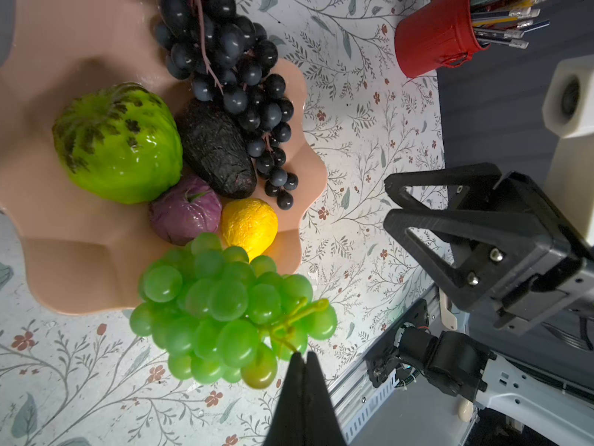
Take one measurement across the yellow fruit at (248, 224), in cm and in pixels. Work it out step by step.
True size ≈ 5.3 cm
Endpoints: (223, 209), (273, 240)
Size in pixels = √((273 - 223)² + (240 - 209)²) = 59 px
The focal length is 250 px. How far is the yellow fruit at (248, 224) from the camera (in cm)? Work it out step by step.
Distance = focal length · true size / size in pixels = 250 · 5.3 / 59 = 22.5 cm
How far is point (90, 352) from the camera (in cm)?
21.5
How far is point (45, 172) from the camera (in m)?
0.166
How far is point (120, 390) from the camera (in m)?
0.231
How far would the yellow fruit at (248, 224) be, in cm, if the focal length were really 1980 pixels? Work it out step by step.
Distance = focal length · true size / size in pixels = 1980 · 5.3 / 59 = 177.9 cm
